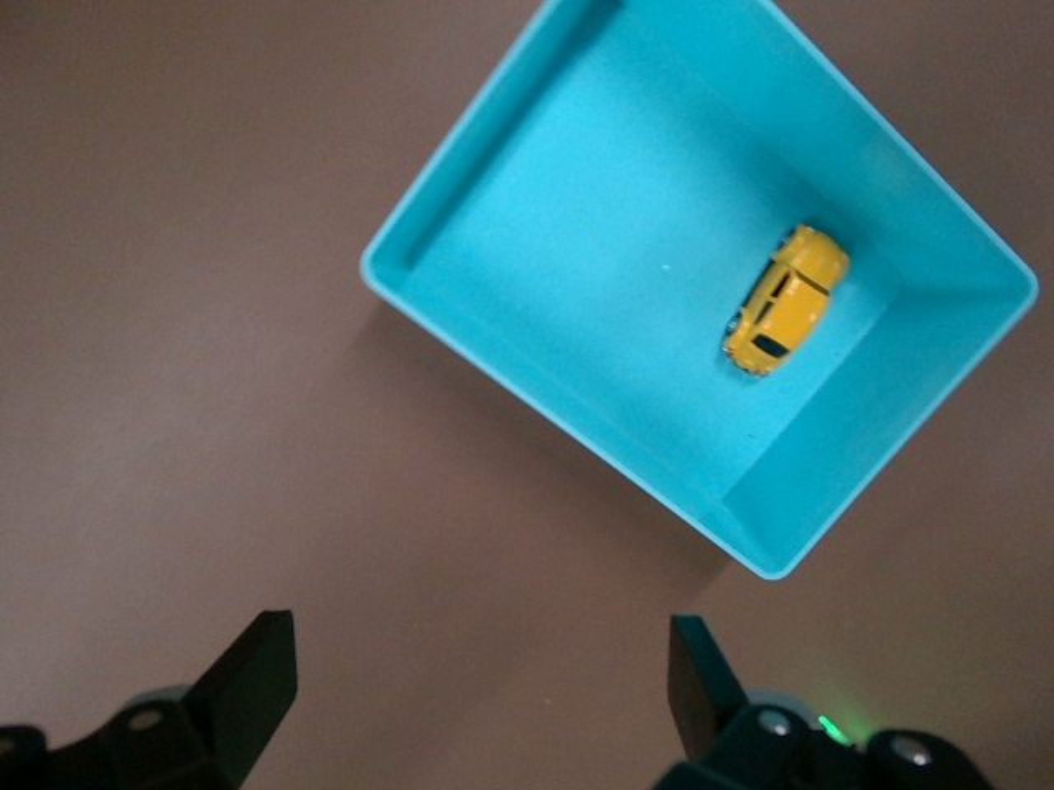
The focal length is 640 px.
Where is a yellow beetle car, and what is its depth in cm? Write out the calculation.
Location: (784, 305)
Edges: (743, 369), (827, 238)
Apparent size = sqrt((827 - 743)**2 + (369 - 238)**2) = 156 px
Actual size ~ 10.6 cm
Depth = focal length * actual size / apparent size = 640 * 10.6 / 156 = 43.5 cm
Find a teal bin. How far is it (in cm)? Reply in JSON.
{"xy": [580, 242], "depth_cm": 44.3}
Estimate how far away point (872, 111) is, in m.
0.35
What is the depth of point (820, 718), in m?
0.55
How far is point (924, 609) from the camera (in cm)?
53.9
